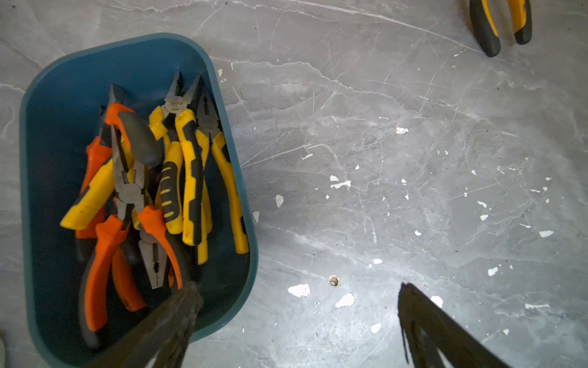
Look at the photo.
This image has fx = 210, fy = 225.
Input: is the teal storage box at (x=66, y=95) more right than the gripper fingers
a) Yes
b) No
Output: b)
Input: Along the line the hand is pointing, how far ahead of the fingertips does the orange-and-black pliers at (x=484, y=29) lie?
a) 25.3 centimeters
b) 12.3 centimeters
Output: a)
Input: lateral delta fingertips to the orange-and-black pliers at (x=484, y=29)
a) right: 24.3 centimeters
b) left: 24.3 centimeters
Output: a)
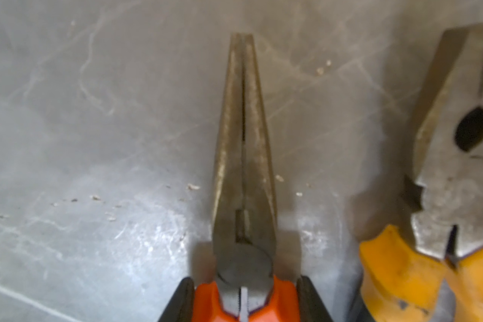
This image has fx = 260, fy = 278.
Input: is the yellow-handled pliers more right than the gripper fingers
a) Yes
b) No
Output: a)
